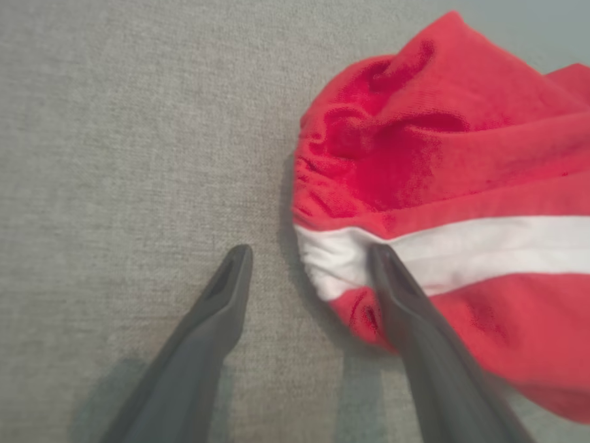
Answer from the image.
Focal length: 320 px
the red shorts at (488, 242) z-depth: 3.8 inches
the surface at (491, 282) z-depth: 3.5 inches
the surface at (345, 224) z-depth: 3.9 inches
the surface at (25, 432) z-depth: 2.9 inches
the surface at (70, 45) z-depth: 4.7 inches
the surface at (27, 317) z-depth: 3.3 inches
